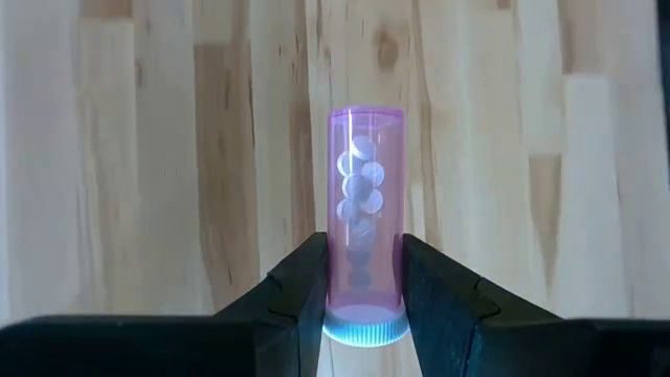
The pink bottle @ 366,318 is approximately 0.022m in width.
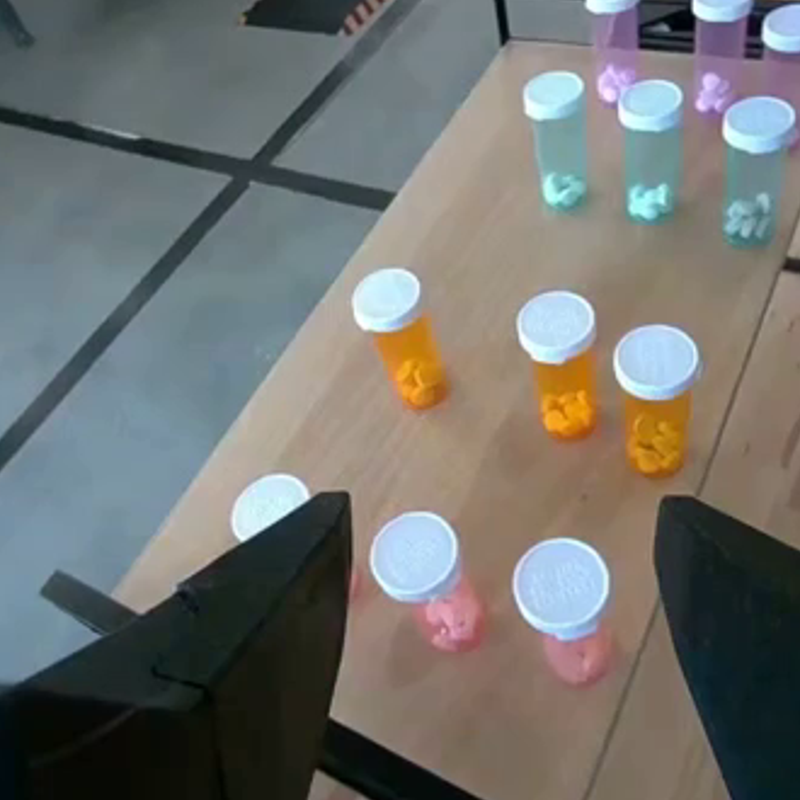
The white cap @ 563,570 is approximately 0.026m in width.
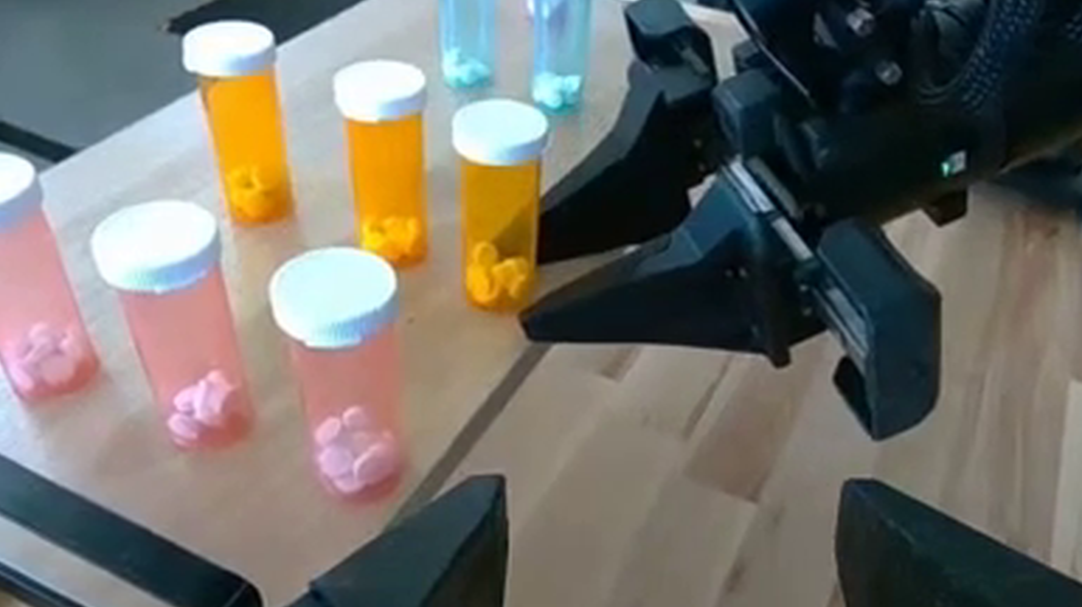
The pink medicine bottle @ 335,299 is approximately 0.023m in width.
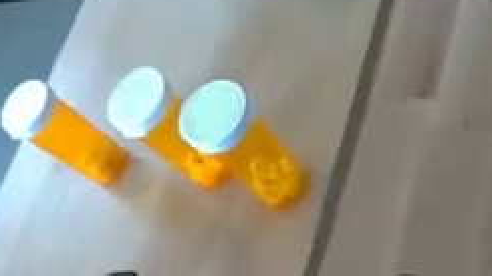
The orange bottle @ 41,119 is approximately 0.023m in width.
